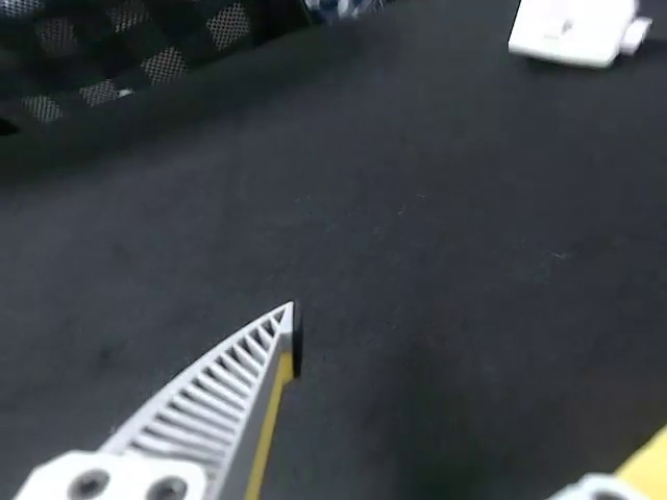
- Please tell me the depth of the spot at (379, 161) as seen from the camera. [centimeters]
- 24.2 cm
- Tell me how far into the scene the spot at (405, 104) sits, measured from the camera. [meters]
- 0.270 m
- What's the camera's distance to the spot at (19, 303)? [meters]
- 0.256 m
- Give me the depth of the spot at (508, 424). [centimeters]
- 13.9 cm
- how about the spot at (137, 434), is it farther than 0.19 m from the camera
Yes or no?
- No
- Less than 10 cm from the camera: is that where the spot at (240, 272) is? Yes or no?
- No
